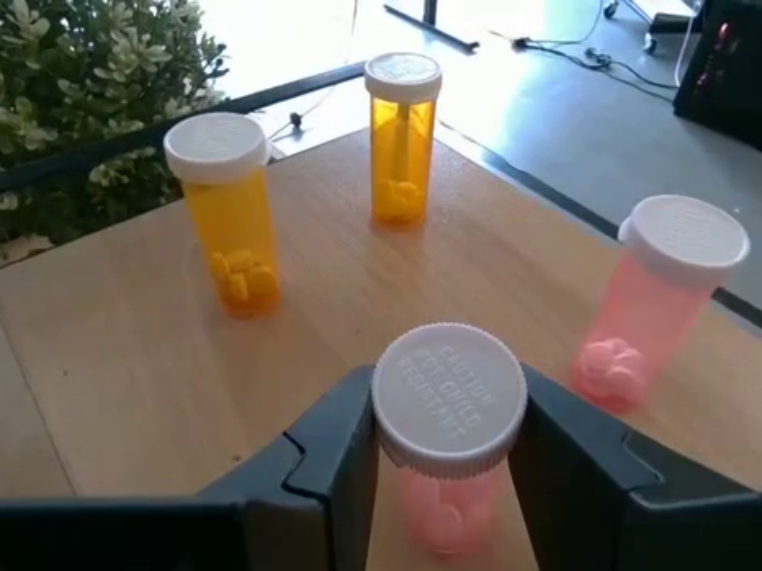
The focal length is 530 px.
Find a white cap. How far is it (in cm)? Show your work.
Location: (448, 386)
Edge pixels: (449, 324), (449, 478)
Size in the image = 478 - 324 = 154 px
True size: about 2.7 cm
Distance = focal length * true size / size in the image = 530 * 2.7 / 154 = 9.3 cm
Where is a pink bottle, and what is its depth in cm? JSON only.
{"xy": [685, 239], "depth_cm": 11.9}
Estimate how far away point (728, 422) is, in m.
0.16
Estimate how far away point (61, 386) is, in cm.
15.8
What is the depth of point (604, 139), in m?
2.16
